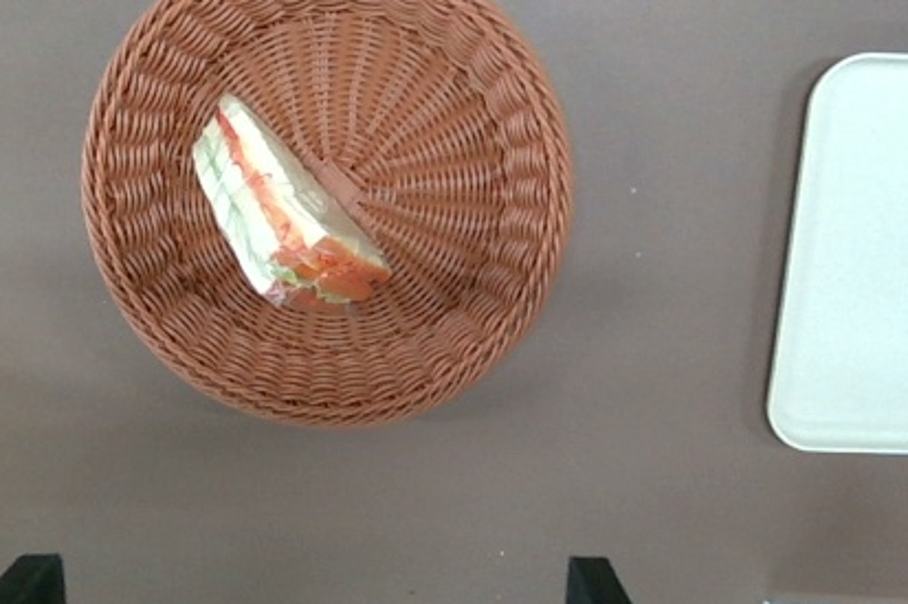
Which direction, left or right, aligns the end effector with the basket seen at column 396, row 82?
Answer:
right
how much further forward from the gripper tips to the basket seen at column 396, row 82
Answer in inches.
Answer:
~15.6 inches
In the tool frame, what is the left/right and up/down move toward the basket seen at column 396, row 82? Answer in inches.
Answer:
right: 0.8 inches; up: 4.8 inches
